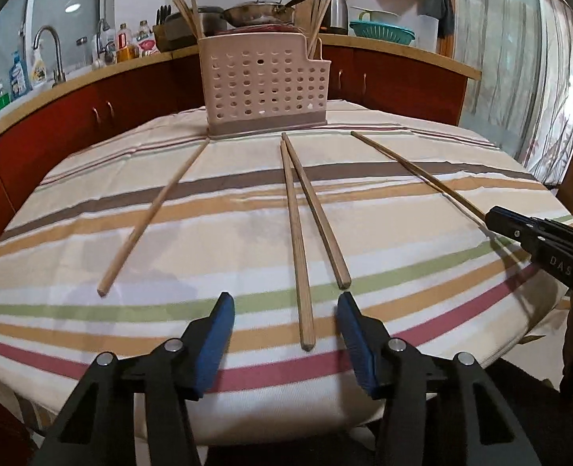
Which is closest to the camera between the point at (199, 290) and the point at (230, 362)? -> the point at (230, 362)
What's the range from the camera to the point at (383, 168) in centimetres? Roughly is fine. -> 25 cm
In three-dimensional space, how far apart are the point at (357, 209) and the point at (383, 168) in centimetres? Roughly is fine. -> 9 cm
Quick one: depth of the point at (227, 387) in centimetres? Roughly is fine. -> 9 cm
Do you think the point at (111, 307) or the point at (357, 209) is closer to the camera? -> the point at (111, 307)
How far is the point at (429, 305) from me, looking through this camera in centimetres? Roughly is fine. -> 13 cm
what is distance between the point at (429, 305) and the point at (230, 362)
Give it in centimetres. Roughly is fine. -> 12 cm
